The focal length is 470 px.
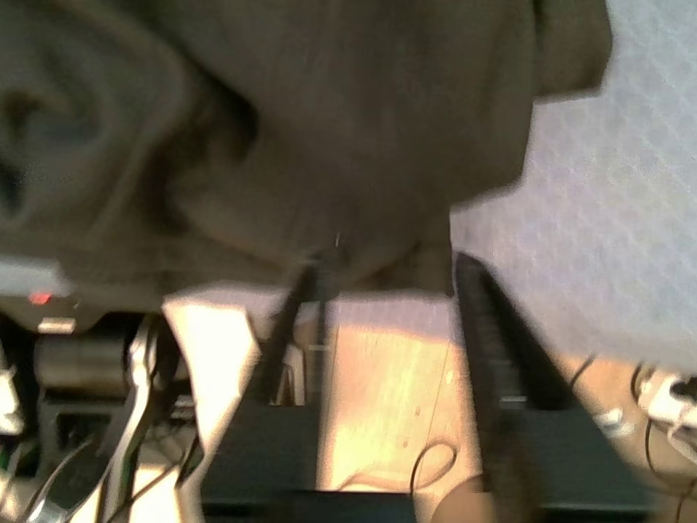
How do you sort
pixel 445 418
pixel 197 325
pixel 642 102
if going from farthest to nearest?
pixel 445 418, pixel 197 325, pixel 642 102

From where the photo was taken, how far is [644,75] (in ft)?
0.438

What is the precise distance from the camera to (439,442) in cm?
83.1

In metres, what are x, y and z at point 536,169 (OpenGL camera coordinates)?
(0.060, 0.029, -0.147)

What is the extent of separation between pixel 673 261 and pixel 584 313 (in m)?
0.032

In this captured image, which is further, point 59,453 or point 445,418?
point 445,418

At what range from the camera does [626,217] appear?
14.8cm

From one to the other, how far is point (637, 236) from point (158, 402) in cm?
65.2

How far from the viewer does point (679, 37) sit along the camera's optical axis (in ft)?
0.421

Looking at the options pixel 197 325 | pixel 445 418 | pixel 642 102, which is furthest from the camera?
pixel 445 418

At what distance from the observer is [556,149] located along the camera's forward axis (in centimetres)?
14.5

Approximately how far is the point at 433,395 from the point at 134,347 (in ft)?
1.589

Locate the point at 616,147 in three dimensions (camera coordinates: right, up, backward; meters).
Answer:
(0.082, 0.035, -0.141)

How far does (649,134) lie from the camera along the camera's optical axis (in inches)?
5.46

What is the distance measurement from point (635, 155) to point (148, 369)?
616mm

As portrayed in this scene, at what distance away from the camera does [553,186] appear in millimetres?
148

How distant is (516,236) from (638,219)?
38 millimetres

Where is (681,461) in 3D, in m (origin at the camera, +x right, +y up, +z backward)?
(0.632, -0.380, -0.867)

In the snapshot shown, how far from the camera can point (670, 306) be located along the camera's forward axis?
156 mm

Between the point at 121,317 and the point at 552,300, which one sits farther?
the point at 121,317

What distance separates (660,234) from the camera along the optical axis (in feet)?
0.487

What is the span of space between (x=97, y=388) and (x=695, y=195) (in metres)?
0.678

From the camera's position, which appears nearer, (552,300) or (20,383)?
(552,300)
